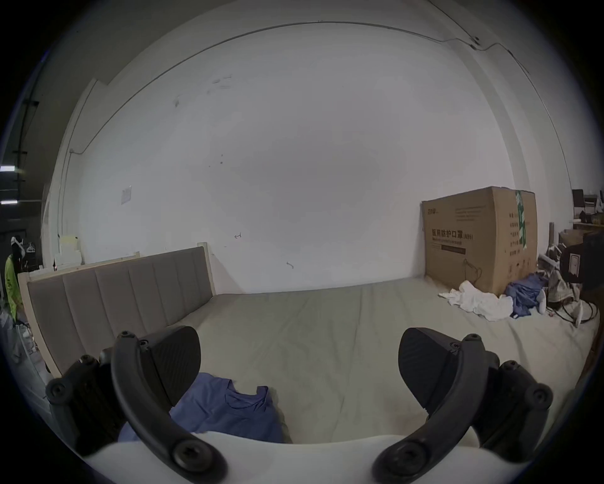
Can you see whether the point at (x=298, y=284) or the point at (x=254, y=340) is farther from the camera?
Answer:
The point at (x=298, y=284)
what is distance between the point at (x=374, y=134) and the point at (x=446, y=287)
Report lengths in mm.
Answer:
1049 mm
Which is nearer in depth, the point at (x=374, y=134) or the point at (x=162, y=242)?
Answer:
The point at (x=374, y=134)
Depth-wise, which is further back, the point at (x=151, y=310) or the point at (x=446, y=287)?
Answer:
The point at (x=446, y=287)
What distance is the point at (x=340, y=283) from the camera at (mm)?
Answer:
1112 mm
The point at (x=151, y=310) to the point at (x=298, y=284), how far (mm)?
Answer:
868 mm
